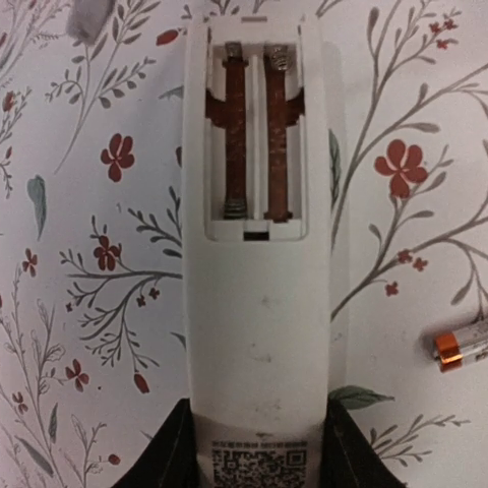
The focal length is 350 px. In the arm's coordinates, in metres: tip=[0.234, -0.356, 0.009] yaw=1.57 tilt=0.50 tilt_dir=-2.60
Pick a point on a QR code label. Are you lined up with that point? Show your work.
QR code label: pixel (244, 465)
Going straight down, the gripper lands at: (259, 414)
Gap right in the picture ≈ 0.001 m
Gap up in the picture ≈ -0.007 m
Picture right, in the arm's axes = (cos(yaw), sin(yaw)) = (cos(1.57), sin(1.57)) = (0.001, 1.000)
Picture up, in the arm's axes = (-sin(yaw), cos(yaw)) = (-1.000, 0.001)
Move = gap right × picture right + gap up × picture up = 0.001 × (0.001, 1.000) + (-0.007) × (-1.000, 0.001) = (0.007, 0.001) m
Goal = tip + move = (0.234, -0.356) + (0.007, 0.001) = (0.241, -0.355) m
Length of the move = √(0.007² + 0.001²) = 0.007 m
Lined up (within 0.02 m)? 0.007 < 0.02, so yes
